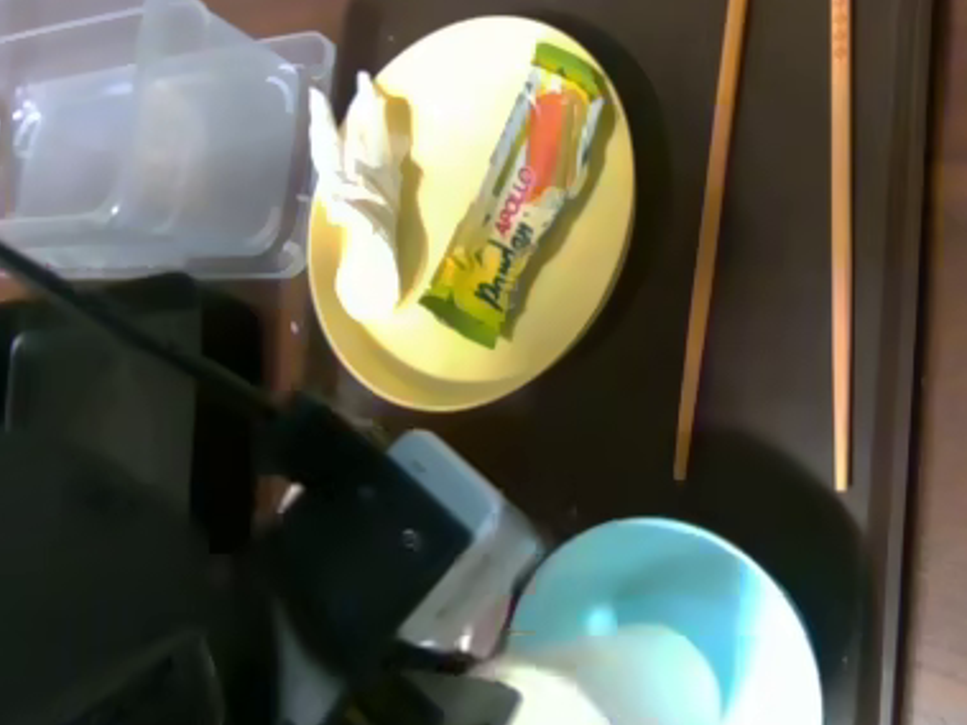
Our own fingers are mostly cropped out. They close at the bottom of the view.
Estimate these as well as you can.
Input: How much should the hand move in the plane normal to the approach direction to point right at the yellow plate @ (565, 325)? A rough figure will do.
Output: The gripper should go 0.02 m left and 0.05 m down.
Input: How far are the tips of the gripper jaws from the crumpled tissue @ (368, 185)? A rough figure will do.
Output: The gap is 0.35 m.
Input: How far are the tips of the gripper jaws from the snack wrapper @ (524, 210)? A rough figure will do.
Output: The gap is 0.31 m.
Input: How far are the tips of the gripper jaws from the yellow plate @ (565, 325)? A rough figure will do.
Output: The gap is 0.28 m.
